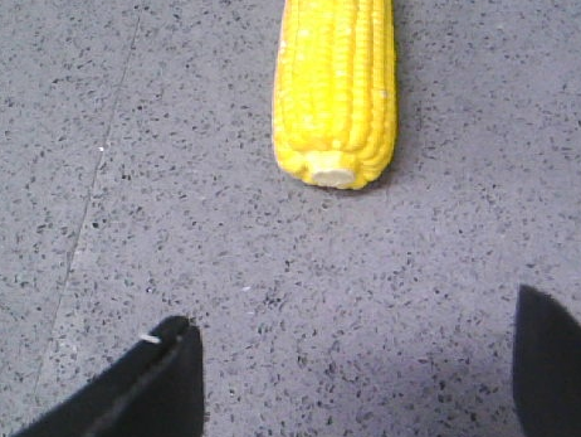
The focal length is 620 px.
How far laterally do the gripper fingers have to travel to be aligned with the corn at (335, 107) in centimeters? 1.0 cm to the left, roughly.
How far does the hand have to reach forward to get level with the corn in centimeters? Approximately 13.6 cm.
